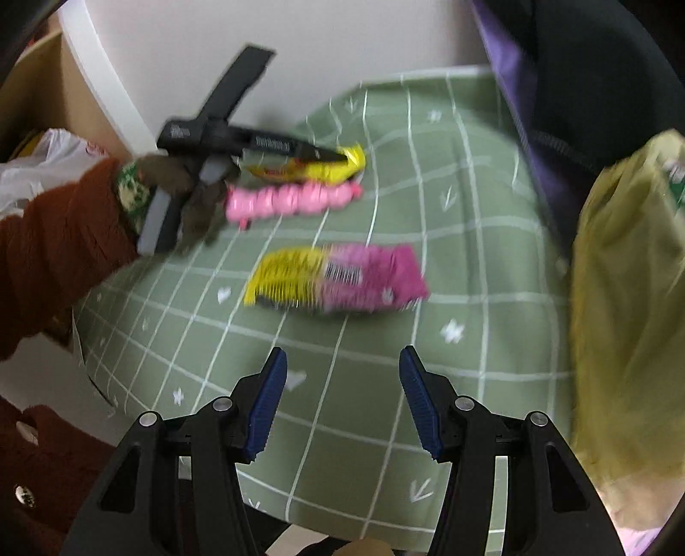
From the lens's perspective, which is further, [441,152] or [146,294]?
[146,294]

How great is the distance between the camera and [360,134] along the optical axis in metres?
0.235

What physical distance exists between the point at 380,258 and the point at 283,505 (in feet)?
0.573

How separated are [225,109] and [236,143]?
0.115 feet

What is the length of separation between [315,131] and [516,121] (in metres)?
0.235

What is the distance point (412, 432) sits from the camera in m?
0.130

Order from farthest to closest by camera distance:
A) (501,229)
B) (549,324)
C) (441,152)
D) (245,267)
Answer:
(245,267)
(441,152)
(501,229)
(549,324)

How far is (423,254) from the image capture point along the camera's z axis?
7.40 inches

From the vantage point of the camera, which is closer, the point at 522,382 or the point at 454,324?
the point at 522,382

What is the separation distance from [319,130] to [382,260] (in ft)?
0.712

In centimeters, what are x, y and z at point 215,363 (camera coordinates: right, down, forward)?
(-10.0, 5.9, 18.4)

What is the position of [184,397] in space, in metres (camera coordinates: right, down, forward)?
(-0.128, 0.089, 0.172)

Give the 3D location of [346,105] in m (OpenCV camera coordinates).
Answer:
(0.003, -0.207, 0.248)

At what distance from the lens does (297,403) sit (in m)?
0.155

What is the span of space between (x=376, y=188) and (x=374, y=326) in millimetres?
129

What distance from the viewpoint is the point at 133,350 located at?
212 mm

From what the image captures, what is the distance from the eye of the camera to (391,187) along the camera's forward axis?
215mm

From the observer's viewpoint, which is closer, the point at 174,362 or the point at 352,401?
the point at 352,401

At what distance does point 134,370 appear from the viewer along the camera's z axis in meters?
0.196

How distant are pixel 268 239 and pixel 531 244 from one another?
0.221 meters

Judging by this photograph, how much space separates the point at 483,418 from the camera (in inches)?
2.60

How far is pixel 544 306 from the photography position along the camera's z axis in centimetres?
12.8

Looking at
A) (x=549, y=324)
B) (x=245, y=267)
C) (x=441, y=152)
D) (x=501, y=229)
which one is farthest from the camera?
(x=245, y=267)
